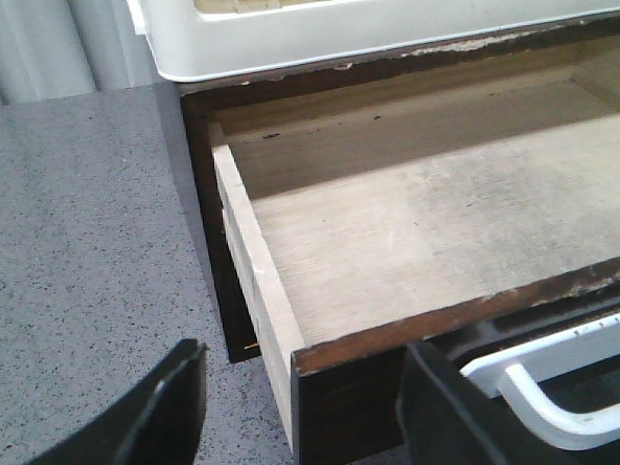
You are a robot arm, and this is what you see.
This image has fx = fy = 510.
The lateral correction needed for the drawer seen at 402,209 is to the right.
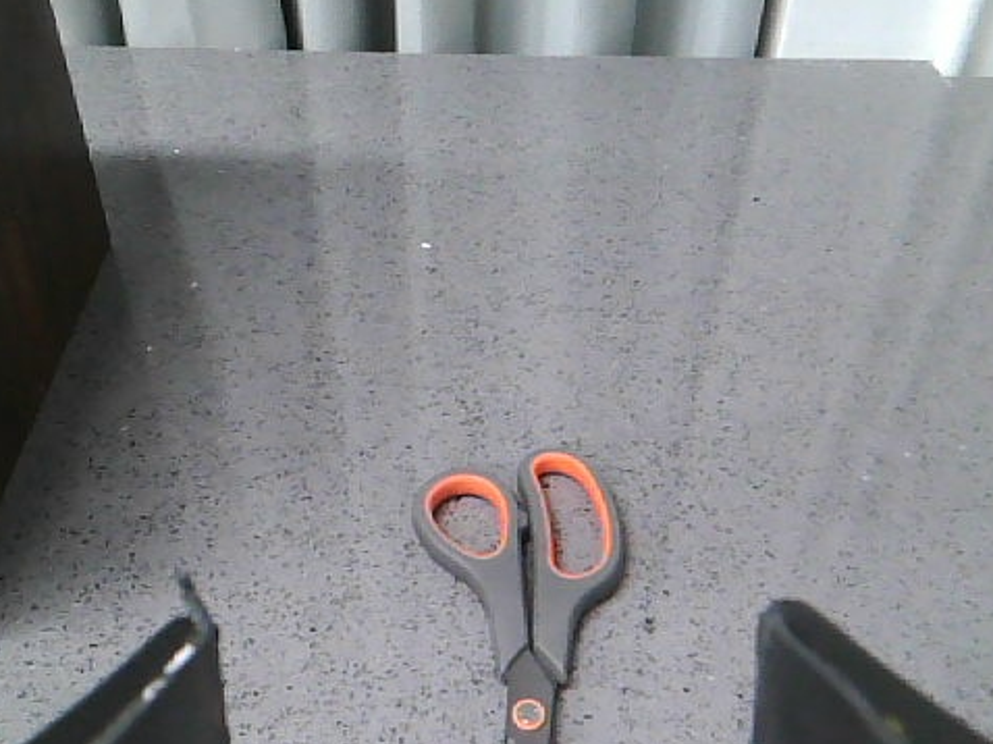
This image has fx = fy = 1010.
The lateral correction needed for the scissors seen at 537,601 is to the right.
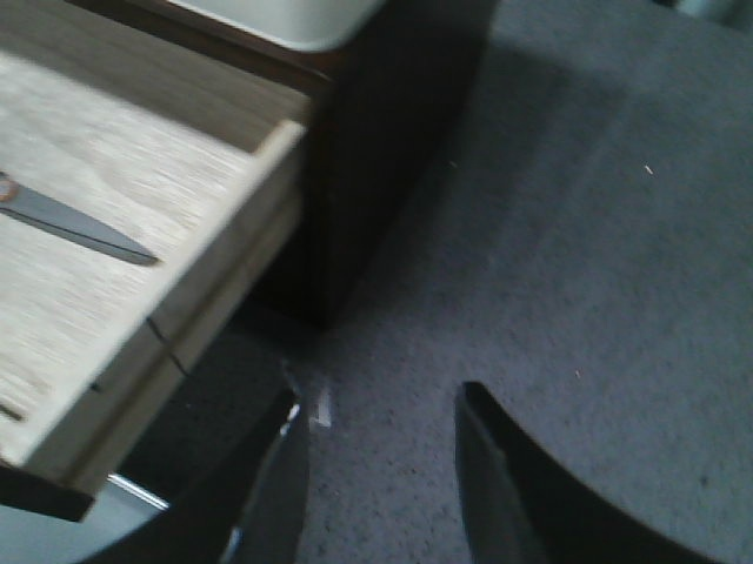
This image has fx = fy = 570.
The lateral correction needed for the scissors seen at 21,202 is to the left.
